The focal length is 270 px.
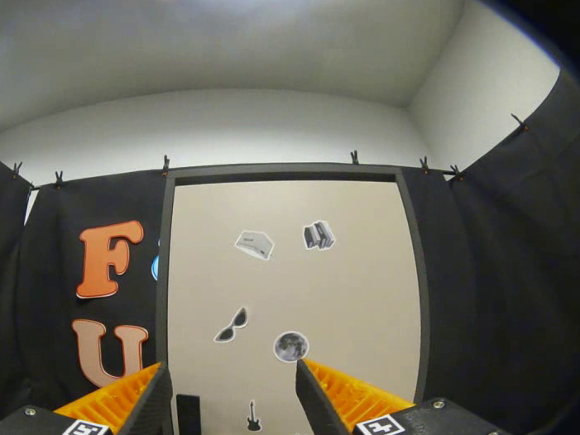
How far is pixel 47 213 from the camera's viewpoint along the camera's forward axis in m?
0.851

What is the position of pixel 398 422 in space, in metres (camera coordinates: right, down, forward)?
(0.043, 0.075, 0.061)

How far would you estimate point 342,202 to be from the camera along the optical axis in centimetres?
35.5

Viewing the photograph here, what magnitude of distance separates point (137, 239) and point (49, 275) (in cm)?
42.9

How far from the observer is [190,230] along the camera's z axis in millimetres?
302

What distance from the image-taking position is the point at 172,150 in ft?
4.517

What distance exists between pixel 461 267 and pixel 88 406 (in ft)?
4.327

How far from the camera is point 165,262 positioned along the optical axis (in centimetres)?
28.1

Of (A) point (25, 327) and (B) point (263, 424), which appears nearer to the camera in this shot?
(B) point (263, 424)

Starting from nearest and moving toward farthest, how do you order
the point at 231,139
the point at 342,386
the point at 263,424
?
the point at 342,386 < the point at 263,424 < the point at 231,139

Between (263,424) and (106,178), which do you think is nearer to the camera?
(263,424)

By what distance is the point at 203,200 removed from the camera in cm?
32.1

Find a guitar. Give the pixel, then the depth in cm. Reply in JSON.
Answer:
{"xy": [251, 419], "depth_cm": 22.2}

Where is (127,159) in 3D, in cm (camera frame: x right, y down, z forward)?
(-88.8, -41.3, 131.0)

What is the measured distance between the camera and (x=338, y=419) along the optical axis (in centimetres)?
7.4

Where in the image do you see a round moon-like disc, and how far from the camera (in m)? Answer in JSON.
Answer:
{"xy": [291, 346], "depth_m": 0.268}

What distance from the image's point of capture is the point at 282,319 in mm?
279

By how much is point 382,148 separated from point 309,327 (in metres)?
1.641

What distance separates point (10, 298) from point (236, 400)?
108.7cm

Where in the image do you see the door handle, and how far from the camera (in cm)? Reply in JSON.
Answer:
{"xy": [188, 428], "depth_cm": 20.3}
